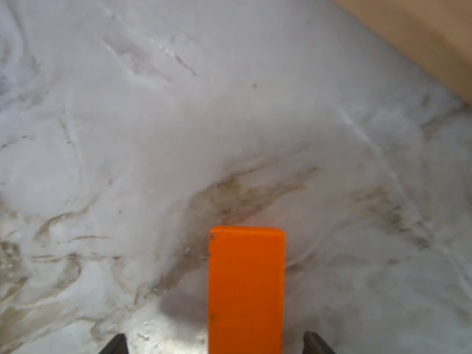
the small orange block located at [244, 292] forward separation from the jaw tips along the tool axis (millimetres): 6
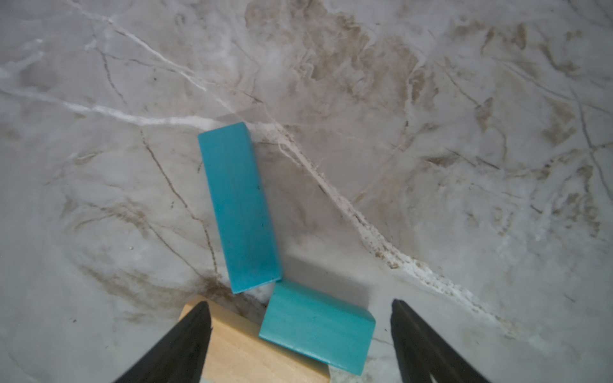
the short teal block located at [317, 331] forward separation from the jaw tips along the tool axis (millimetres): 11
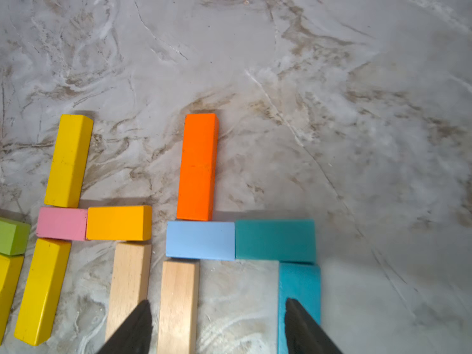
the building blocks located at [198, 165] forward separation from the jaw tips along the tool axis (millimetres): 112
